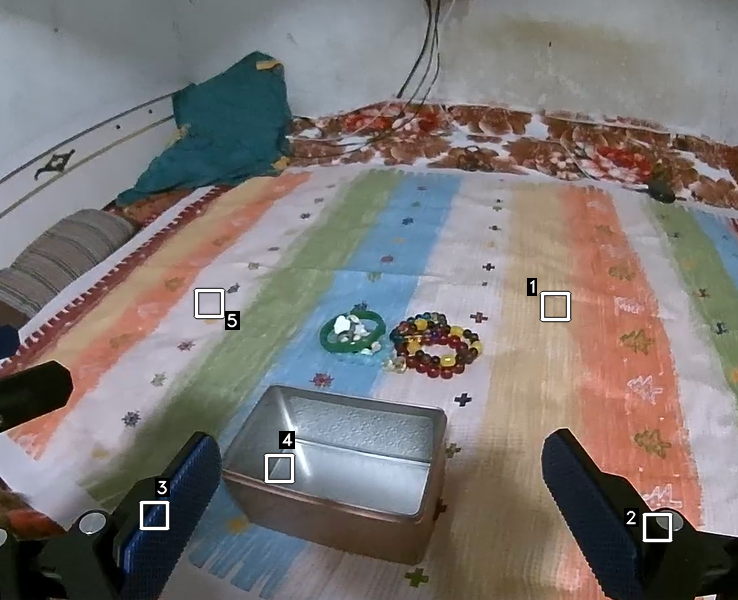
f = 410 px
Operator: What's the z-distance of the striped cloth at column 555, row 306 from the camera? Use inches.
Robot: approx. 17.4 inches
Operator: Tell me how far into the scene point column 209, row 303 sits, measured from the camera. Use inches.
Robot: approx. 20.8 inches
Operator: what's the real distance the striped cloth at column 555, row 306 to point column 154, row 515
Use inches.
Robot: approx. 18.1 inches
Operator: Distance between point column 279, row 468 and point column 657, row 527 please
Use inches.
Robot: approx. 12.0 inches
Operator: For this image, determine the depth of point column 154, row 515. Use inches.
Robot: approx. 2.7 inches
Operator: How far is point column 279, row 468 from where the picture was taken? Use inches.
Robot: approx. 12.3 inches
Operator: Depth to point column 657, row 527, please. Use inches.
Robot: approx. 2.3 inches
